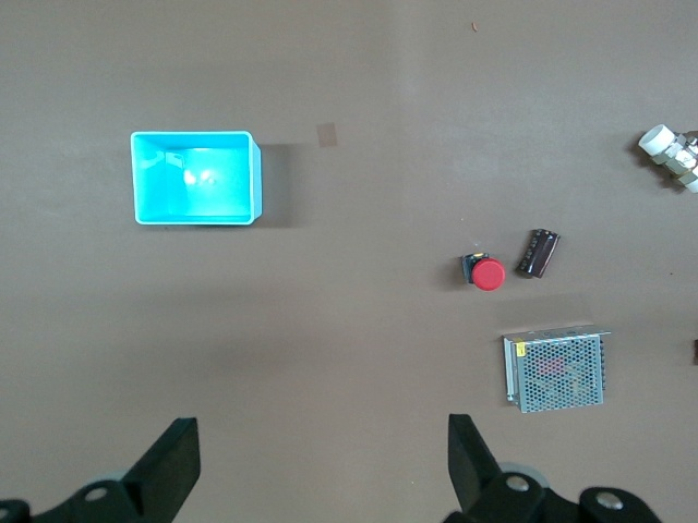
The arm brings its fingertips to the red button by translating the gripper 17 centimetres to the right, 3 centimetres up and 34 centimetres forward.
